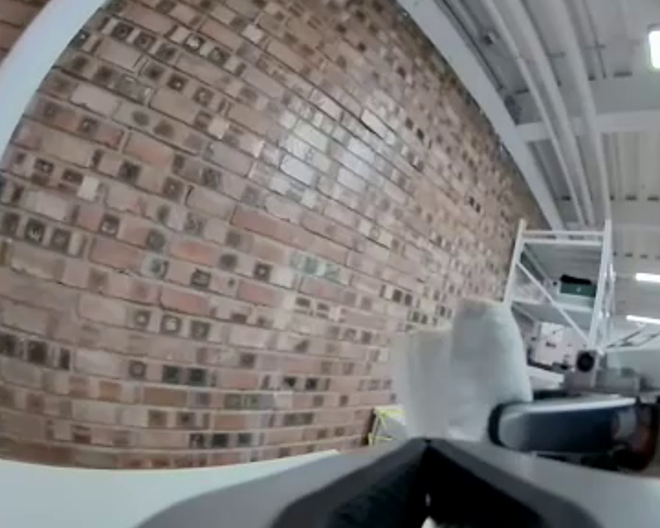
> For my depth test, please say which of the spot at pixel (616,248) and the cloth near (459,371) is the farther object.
the spot at pixel (616,248)
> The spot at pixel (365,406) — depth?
~95.5 cm
